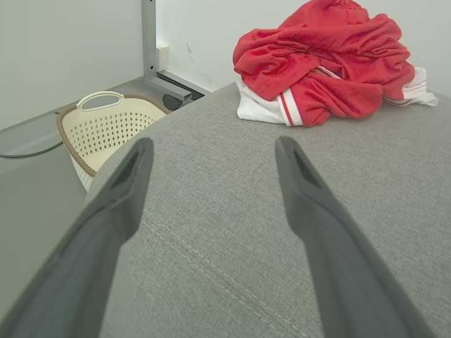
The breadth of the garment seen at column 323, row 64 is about 138 mm.
